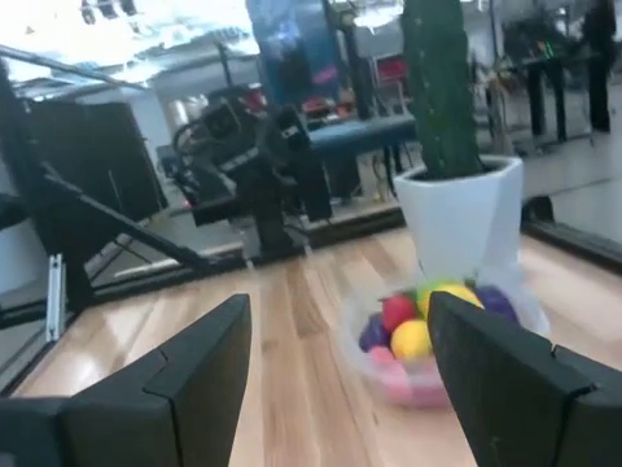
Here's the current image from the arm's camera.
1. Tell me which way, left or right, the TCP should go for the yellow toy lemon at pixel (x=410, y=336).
right
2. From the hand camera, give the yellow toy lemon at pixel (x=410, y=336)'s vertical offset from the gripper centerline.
down by 6.0 inches
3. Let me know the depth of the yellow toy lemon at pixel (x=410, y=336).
14.2 inches
